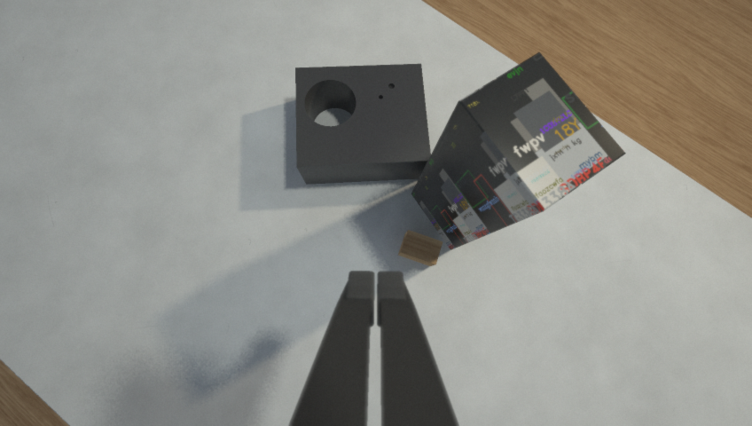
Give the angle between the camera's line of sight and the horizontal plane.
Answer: 77 deg
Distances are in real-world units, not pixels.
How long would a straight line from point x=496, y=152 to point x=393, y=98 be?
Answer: 6.5 inches
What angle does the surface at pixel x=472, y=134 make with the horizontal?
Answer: 90 deg
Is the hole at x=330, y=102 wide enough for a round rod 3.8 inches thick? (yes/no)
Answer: No
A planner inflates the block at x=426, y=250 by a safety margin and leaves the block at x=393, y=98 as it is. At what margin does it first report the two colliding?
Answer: 2.2 inches
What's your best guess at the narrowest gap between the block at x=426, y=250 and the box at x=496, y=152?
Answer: 0.3 inches
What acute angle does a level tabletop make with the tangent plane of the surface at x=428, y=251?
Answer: 0 deg
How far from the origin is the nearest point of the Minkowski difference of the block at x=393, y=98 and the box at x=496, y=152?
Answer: 0.3 inches
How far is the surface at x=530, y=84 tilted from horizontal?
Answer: 0 deg
